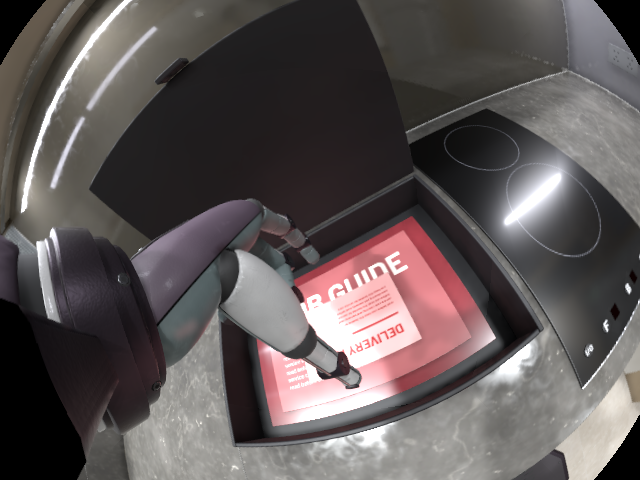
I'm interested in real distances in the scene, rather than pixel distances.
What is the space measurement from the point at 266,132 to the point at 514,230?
33.1 cm

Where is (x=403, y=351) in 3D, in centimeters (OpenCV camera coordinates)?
(9.1, 12.1, 20.5)

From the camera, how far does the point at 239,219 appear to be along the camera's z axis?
3.86 inches

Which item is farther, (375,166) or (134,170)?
(375,166)

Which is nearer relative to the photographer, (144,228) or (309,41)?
(309,41)

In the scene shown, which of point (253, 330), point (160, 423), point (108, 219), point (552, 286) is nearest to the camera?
point (253, 330)

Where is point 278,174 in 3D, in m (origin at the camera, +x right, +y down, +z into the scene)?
(-0.045, -0.071, 0.230)

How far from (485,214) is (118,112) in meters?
0.643

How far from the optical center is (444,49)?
0.970 ft

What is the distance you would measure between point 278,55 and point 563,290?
15.68 inches

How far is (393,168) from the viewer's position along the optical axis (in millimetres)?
263

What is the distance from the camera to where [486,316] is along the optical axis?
0.186m

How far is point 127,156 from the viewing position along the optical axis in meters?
0.153

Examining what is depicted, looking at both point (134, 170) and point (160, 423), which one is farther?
point (160, 423)

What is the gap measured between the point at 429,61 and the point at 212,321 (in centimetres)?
70.7

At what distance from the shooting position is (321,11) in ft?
0.381

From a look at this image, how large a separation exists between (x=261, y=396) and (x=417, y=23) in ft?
2.325

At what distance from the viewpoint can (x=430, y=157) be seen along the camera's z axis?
35.9 centimetres

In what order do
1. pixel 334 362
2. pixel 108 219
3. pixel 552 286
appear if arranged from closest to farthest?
1. pixel 334 362
2. pixel 552 286
3. pixel 108 219

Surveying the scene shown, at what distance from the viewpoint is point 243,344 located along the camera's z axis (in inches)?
11.82

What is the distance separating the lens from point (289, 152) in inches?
8.45

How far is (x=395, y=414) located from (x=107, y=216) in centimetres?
66.1

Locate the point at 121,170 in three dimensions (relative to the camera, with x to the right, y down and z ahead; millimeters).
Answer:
(-214, -75, 159)
